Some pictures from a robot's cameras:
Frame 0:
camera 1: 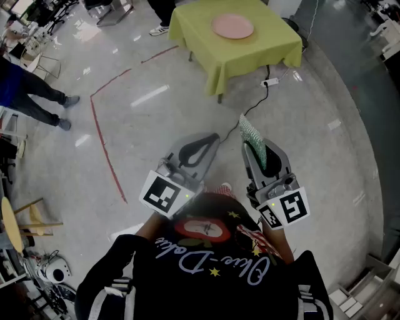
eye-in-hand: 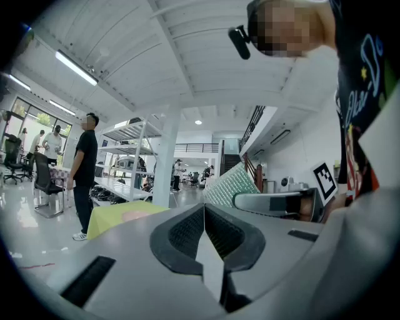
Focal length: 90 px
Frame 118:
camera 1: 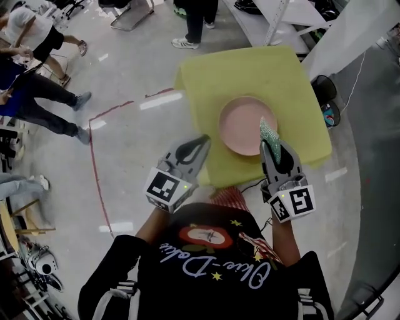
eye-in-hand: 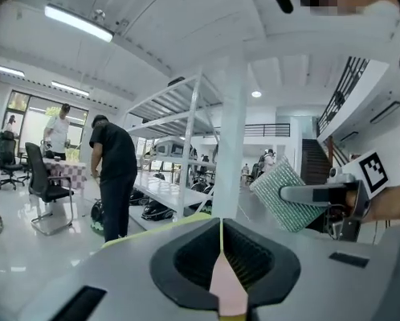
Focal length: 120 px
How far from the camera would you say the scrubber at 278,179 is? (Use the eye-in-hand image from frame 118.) The camera is 0.18 metres from the scrubber at 278,179.
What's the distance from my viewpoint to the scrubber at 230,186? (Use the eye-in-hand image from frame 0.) It's 0.15 metres away.
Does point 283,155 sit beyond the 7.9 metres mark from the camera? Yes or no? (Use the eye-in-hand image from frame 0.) No
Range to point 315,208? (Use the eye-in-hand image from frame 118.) It's about 0.14 metres away.
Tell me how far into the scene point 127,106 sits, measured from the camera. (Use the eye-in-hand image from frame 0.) I'd estimate 2.12 metres.
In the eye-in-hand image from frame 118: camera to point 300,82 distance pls The depth is 3.86 metres.
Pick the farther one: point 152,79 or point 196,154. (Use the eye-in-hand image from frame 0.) I'd go with point 196,154.
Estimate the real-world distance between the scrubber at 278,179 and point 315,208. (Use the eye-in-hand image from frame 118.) It comes to 0.08 metres.
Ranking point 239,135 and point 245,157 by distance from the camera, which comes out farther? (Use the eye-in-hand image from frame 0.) It would be point 239,135.
